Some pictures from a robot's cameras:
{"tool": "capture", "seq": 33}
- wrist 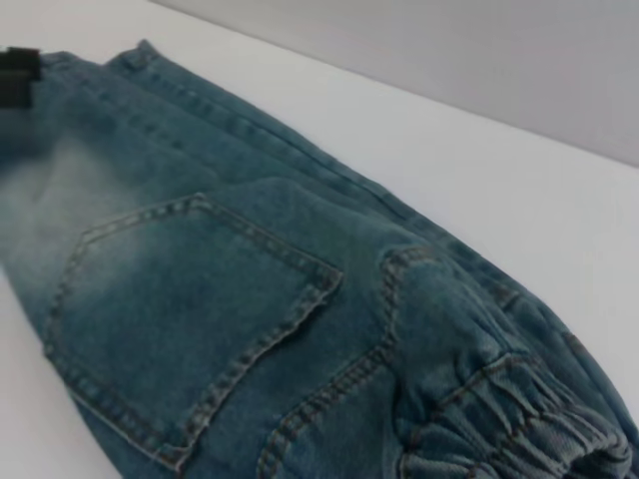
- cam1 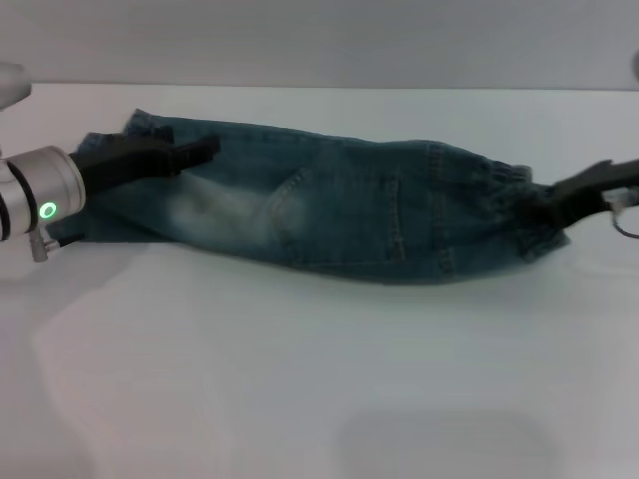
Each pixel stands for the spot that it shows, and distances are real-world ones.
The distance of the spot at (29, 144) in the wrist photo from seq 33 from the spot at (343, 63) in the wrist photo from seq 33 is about 0.229 meters.
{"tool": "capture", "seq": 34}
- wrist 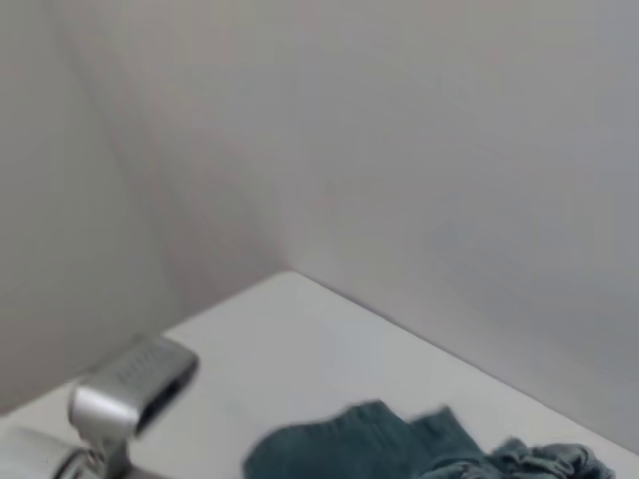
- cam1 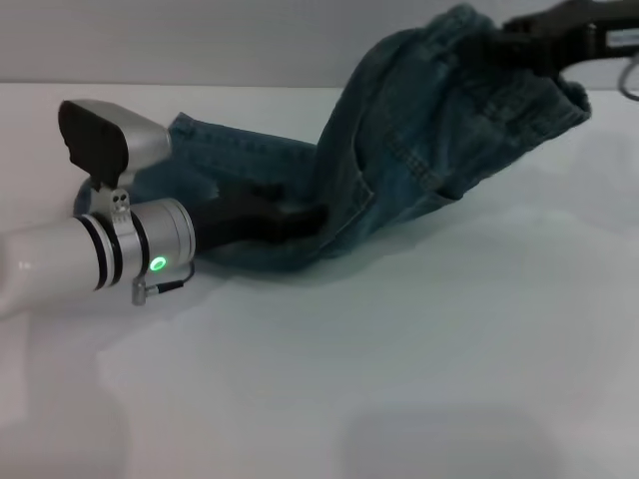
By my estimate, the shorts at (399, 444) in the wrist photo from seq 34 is 0.547 meters from the camera.
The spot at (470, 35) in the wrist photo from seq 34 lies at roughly 0.428 meters from the camera.
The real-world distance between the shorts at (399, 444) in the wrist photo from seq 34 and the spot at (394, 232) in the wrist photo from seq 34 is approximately 0.211 meters.
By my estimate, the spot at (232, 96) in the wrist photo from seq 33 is 0.445 meters from the camera.
